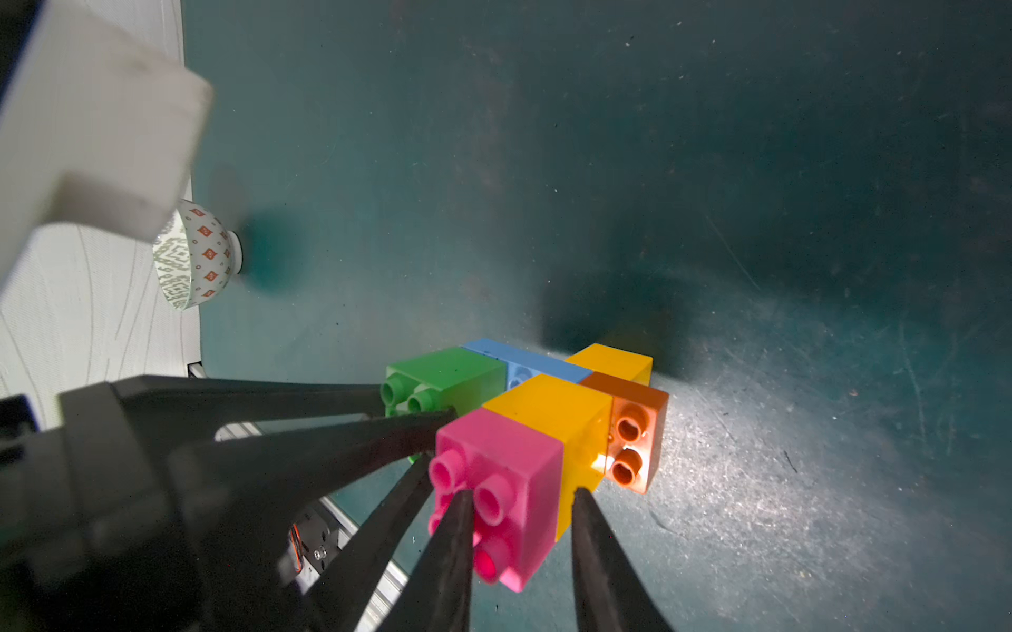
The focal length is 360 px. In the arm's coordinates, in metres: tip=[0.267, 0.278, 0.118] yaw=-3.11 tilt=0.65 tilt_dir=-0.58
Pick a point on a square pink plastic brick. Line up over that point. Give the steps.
Square pink plastic brick: pixel (508, 437)
Going straight down, the gripper lands at: (515, 512)
Gap right in the image ≈ -0.004 m
Gap up in the image ≈ 0.017 m
Image right, in the arm's axes = (cos(yaw), sin(yaw)) = (cos(-3.11), sin(-3.11)) = (-1.000, -0.032)
Image up, in the arm's axes = (-sin(yaw), cos(yaw)) = (0.032, -1.000)
Move = gap right · image right + gap up · image up = -0.004 · (-1.000, -0.032) + 0.017 · (0.032, -1.000) = (0.005, -0.017) m
Target = tip + move = (0.267, 0.278) + (0.005, -0.017) = (0.272, 0.261) m
Distance to move = √(0.005² + (-0.017)²) = 0.018 m
Lined up before moving (within 0.02 m)? 0.018 < 0.02, so yes
